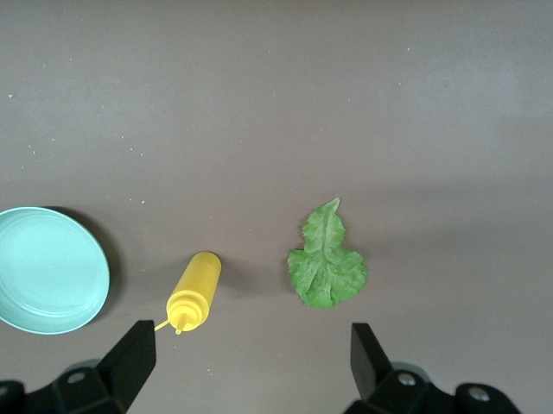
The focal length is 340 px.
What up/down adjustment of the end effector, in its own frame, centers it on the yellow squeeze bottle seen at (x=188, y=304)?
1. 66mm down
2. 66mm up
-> 1
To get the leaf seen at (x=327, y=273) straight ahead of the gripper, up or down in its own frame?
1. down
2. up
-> 1
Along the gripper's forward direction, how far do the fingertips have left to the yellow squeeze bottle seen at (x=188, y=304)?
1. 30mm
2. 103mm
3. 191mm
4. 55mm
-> 3
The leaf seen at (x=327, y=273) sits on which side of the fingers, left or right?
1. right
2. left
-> 1
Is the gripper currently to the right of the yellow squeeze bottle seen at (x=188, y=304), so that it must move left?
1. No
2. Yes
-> 2
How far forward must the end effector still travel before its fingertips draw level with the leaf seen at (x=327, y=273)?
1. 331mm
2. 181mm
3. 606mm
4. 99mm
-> 1
